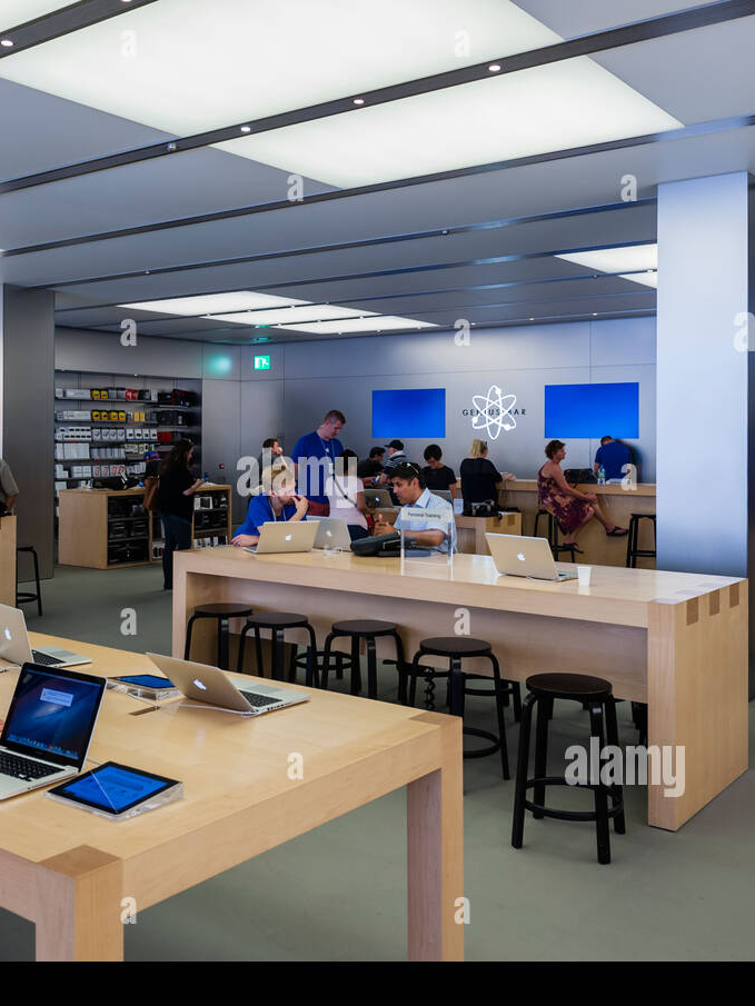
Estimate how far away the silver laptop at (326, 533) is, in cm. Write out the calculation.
Opposite edges: (308, 517), (348, 549)
True size ≈ 32.6 cm
Size in the image = √((348 − 308)² + (549 − 517)²) = 51 px
Focal length ≈ 970 px
Depth = focal length × true size ÷ size in the image = 970 × 32.6 ÷ 51 = 620.0 cm
